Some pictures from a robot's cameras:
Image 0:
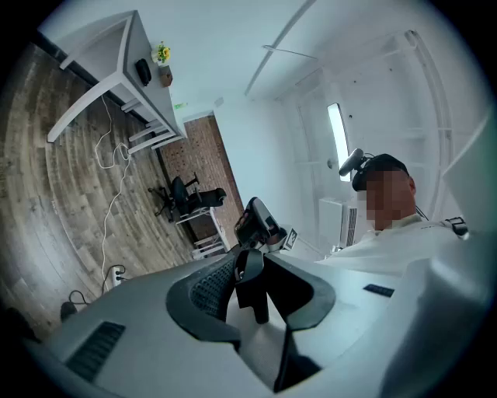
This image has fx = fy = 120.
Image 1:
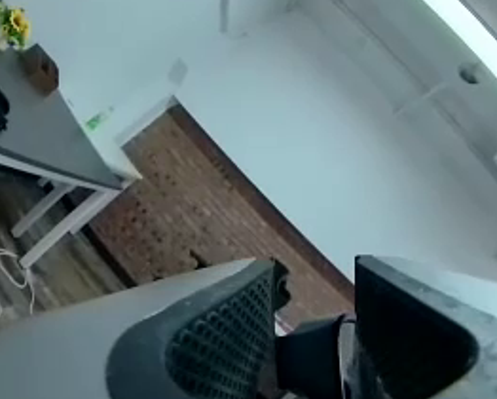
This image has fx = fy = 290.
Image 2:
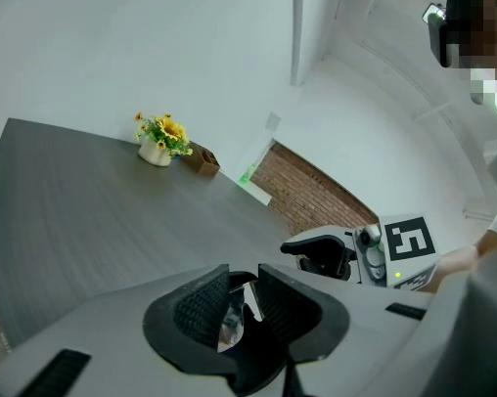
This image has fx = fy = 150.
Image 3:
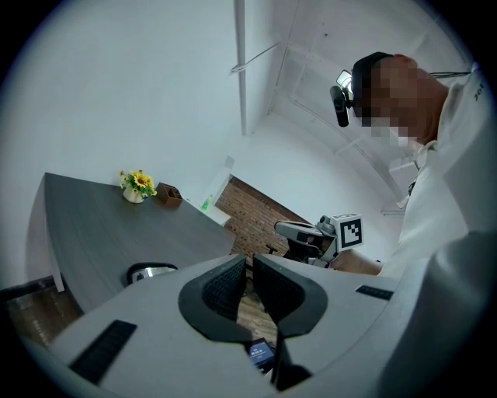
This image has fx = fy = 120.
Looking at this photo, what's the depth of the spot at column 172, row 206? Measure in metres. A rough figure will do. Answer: 0.9m.
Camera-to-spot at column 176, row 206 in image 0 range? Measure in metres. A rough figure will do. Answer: 1.9m.
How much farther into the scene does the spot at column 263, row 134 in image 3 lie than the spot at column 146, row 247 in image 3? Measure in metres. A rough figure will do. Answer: 1.8m.
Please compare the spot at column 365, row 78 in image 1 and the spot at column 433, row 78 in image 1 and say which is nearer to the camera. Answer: The spot at column 433, row 78 in image 1.
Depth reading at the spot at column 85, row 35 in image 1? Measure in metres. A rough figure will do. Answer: 1.4m.
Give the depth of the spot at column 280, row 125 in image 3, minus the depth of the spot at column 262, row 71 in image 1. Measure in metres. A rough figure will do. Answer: -0.4m.
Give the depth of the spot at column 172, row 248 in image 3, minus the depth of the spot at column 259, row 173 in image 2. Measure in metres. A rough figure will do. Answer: -1.7m.
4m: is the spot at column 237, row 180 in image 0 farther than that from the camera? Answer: No.
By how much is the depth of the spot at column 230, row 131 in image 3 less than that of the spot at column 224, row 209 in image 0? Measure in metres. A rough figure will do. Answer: 1.3m.
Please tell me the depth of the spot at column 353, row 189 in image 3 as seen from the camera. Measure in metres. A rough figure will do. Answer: 2.1m.
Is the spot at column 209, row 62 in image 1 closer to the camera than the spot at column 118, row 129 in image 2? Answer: No.
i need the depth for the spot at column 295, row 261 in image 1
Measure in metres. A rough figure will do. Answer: 2.8m.
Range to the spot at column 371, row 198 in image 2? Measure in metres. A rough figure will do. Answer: 1.7m.
